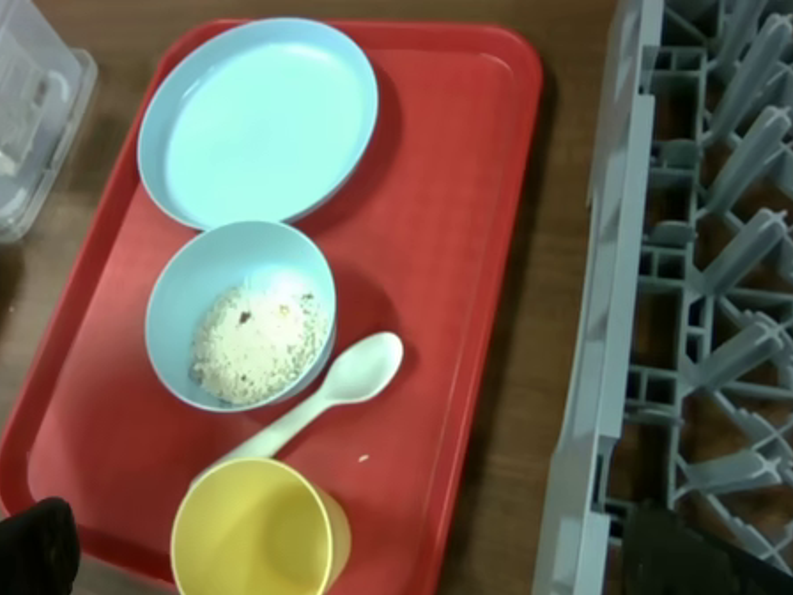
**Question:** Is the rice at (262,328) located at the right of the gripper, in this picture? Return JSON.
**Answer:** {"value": false}

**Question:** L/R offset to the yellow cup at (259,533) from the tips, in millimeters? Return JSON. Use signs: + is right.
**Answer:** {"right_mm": -52}

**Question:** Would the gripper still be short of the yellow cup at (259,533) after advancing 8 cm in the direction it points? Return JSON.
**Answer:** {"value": true}

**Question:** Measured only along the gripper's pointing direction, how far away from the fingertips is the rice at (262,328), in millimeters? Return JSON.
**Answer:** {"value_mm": 256}

